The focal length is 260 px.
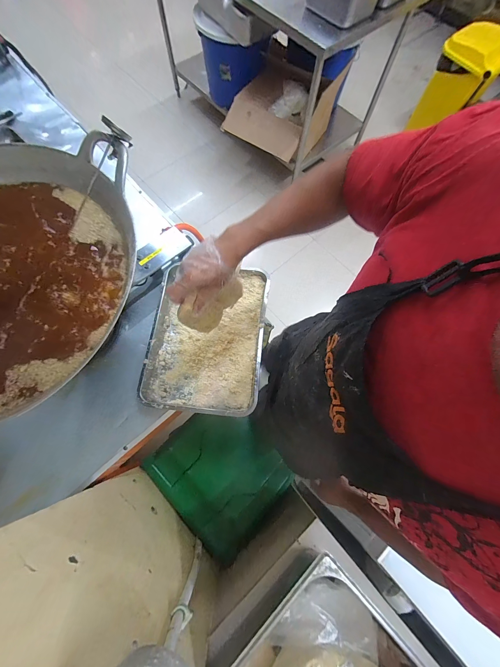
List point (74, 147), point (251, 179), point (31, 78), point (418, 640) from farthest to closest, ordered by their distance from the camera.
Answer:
point (251, 179) → point (31, 78) → point (74, 147) → point (418, 640)

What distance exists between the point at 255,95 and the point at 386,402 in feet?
6.70

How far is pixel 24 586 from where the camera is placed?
34.1cm

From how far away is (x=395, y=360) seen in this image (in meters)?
0.23

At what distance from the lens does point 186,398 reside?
651mm

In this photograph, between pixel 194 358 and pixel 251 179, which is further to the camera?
pixel 251 179

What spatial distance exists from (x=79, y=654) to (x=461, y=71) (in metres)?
2.67

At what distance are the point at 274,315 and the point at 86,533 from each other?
4.281 feet

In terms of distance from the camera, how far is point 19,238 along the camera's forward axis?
51.9cm

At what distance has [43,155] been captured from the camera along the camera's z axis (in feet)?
1.77

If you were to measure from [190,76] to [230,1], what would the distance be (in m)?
0.83

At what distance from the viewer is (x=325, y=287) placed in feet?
5.03

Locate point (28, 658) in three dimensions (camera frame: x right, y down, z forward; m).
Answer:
(-0.250, 0.367, 0.298)

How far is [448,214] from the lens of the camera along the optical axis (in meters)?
0.23

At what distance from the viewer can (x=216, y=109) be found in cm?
211.4

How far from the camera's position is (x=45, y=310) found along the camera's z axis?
47.4 cm

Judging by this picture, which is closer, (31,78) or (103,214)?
(103,214)

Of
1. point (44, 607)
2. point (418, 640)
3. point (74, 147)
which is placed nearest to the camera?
point (44, 607)

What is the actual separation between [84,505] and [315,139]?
7.048 feet

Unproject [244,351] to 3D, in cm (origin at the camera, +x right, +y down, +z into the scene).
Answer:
(-1.4, 4.5, 66.5)

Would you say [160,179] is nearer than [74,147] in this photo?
No

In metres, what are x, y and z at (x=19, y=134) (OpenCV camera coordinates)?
(-0.830, -0.716, 0.949)

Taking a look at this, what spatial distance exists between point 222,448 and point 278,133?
1.78m
